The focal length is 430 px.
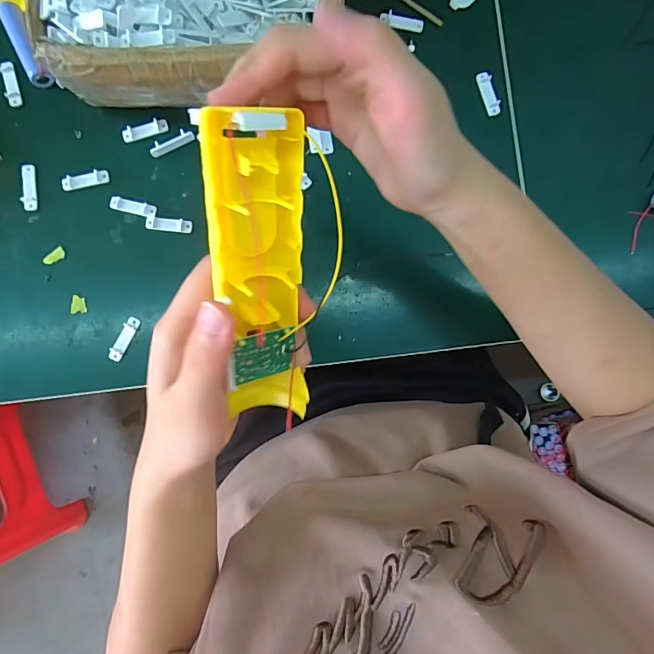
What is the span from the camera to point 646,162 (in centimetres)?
36.1

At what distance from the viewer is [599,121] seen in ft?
1.175

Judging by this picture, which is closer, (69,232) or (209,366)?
(209,366)

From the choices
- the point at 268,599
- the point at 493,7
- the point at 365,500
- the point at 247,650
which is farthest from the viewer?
the point at 493,7

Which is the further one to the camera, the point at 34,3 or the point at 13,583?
the point at 13,583

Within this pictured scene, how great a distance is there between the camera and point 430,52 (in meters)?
0.364

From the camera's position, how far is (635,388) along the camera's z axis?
258mm

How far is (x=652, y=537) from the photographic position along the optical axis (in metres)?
0.207

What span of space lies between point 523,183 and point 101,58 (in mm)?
327

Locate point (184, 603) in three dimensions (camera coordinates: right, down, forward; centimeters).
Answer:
(-9.6, 18.8, 29.0)

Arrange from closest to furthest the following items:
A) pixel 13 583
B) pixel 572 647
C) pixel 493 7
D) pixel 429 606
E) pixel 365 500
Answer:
pixel 572 647 → pixel 429 606 → pixel 365 500 → pixel 493 7 → pixel 13 583

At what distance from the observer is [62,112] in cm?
35.7

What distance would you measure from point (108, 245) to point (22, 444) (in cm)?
81.8

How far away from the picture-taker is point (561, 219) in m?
0.360

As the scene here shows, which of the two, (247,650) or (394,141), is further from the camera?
(247,650)

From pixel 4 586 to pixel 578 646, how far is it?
1.345 m

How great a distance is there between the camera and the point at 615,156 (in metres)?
0.355

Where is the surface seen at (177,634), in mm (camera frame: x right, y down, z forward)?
(-102, 210, 293)

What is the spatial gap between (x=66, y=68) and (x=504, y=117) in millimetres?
333

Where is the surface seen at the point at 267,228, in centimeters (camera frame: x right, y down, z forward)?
(-2.8, -4.6, 19.9)

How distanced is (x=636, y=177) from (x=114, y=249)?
1.440ft

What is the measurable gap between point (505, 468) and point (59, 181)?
0.412 m

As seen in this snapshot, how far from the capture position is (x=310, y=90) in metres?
0.220
